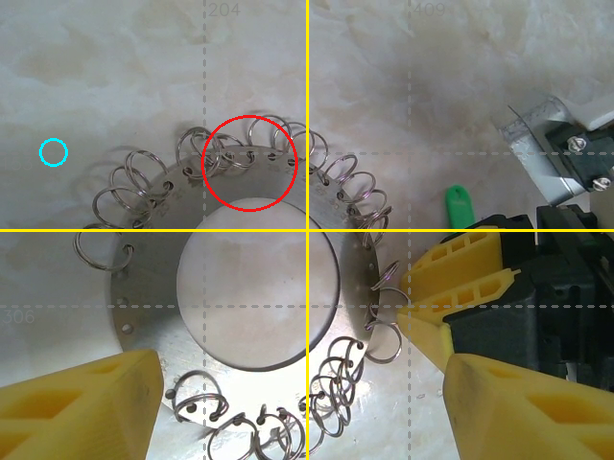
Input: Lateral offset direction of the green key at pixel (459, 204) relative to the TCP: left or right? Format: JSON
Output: {"estimate": "right"}
